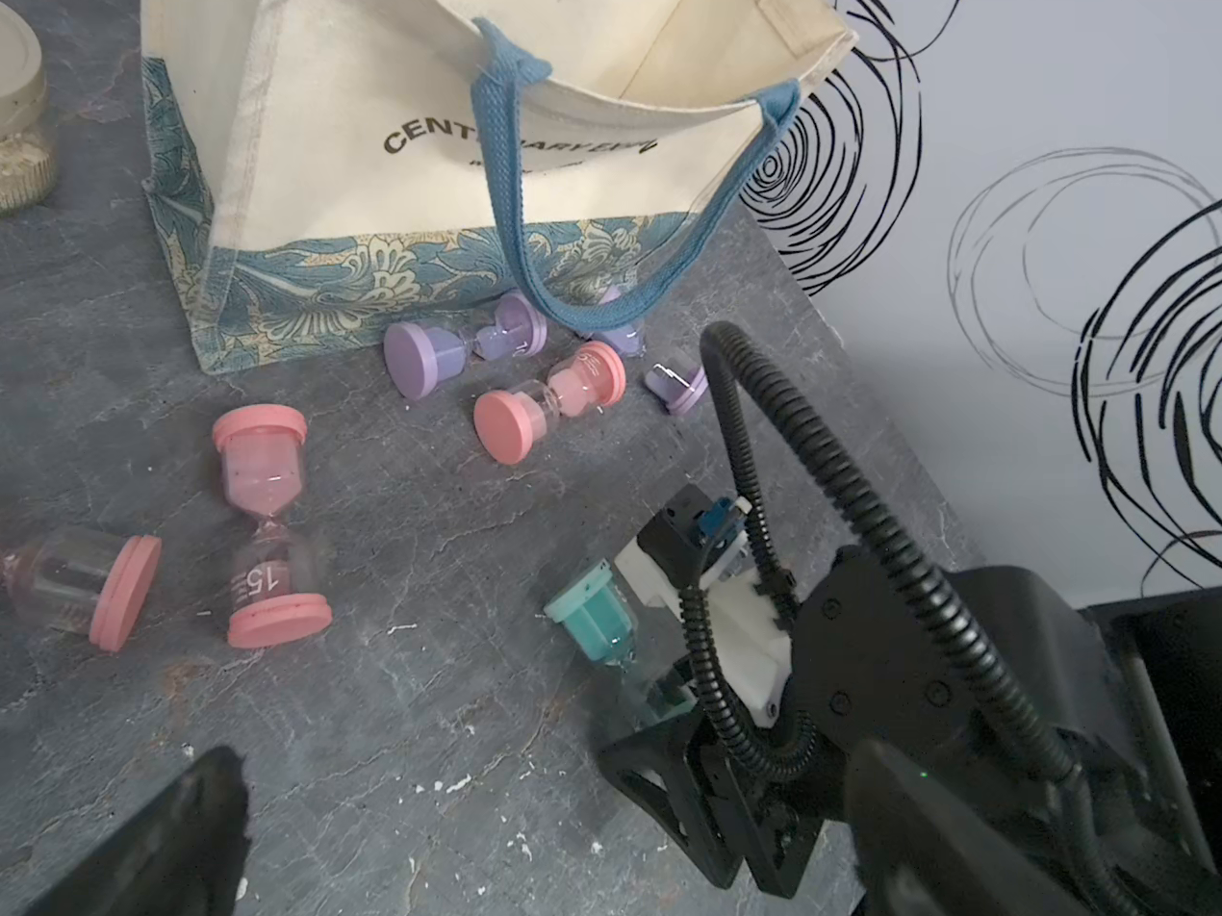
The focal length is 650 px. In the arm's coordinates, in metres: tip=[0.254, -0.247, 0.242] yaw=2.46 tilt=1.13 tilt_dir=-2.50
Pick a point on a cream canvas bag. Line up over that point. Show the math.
Cream canvas bag: pixel (387, 65)
Going straight down, the gripper lands at: (278, 832)
Gap right in the image ≈ -0.039 m (measured parallel to the ground, though from here the point appears right of the landing spot)
Gap up in the image ≈ 0.231 m
Image right, in the arm's axes = (cos(yaw), sin(yaw)) = (cos(2.46), sin(2.46)) = (-0.777, 0.630)
Image up, in the arm's axes = (-sin(yaw), cos(yaw)) = (-0.630, -0.777)
Move = gap right × image right + gap up × image up = -0.039 × (-0.777, 0.630) + 0.231 × (-0.630, -0.777) = (-0.115, -0.204) m
Goal = tip + move = (0.254, -0.247) + (-0.115, -0.204) = (0.139, -0.451) m
Length of the move = √((-0.115)² + (-0.204)²) = 0.234 m
Lined up to begin with (within 0.02 m)? 0.234 ≥ 0.02, so no
